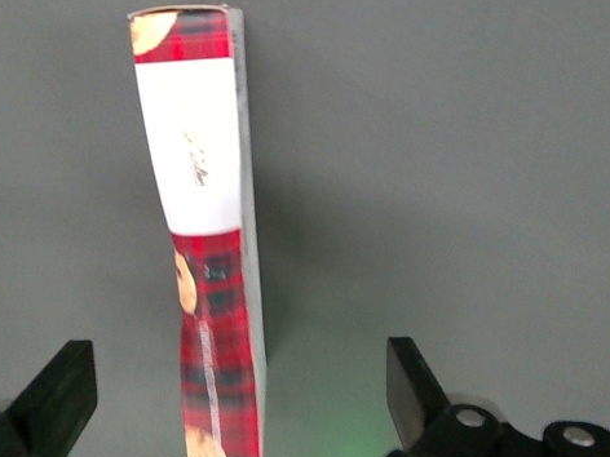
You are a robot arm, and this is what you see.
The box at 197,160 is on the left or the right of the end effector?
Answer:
left
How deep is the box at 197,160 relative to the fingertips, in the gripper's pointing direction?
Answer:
5.5 centimeters
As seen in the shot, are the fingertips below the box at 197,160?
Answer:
yes
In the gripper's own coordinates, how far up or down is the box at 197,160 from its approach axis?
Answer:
5.2 centimeters up
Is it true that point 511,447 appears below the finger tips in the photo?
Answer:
yes
